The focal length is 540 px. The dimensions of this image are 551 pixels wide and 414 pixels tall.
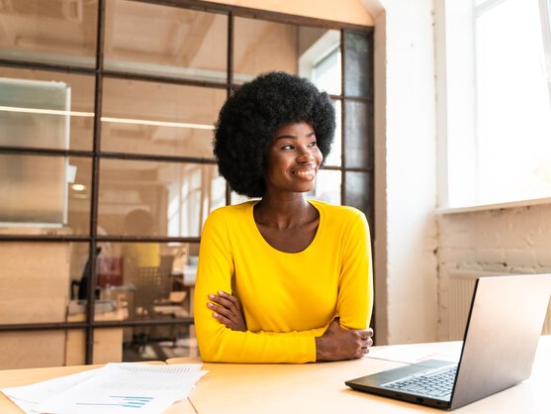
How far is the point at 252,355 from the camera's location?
1289 millimetres

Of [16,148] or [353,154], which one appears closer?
[16,148]

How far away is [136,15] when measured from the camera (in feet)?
9.44

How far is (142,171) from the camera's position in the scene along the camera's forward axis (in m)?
2.83

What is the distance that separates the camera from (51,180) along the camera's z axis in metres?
2.68

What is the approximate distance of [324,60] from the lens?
3255 mm

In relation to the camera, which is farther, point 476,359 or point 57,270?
point 57,270

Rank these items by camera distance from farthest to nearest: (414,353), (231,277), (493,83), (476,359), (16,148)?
(493,83), (16,148), (231,277), (414,353), (476,359)

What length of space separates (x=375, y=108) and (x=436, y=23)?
655mm

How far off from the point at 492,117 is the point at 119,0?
2.18 meters

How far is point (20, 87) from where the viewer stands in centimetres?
265

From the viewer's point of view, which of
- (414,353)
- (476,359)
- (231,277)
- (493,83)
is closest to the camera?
(476,359)

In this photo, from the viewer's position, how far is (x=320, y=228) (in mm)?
1728

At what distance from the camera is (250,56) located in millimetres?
3083

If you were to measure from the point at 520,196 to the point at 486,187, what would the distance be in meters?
0.35

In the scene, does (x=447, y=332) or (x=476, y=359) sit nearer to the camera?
(x=476, y=359)

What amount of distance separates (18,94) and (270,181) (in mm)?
1552

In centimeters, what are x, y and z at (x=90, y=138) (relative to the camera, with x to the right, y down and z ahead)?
(-94, -35, 275)

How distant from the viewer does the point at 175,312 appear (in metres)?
2.83

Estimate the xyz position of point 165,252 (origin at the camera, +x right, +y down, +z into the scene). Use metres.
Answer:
(-0.58, 0.24, 2.83)

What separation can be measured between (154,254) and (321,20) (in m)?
1.70

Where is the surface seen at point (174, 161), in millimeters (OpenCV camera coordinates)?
(-541, -241, 2888)

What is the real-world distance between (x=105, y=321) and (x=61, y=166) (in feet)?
2.64
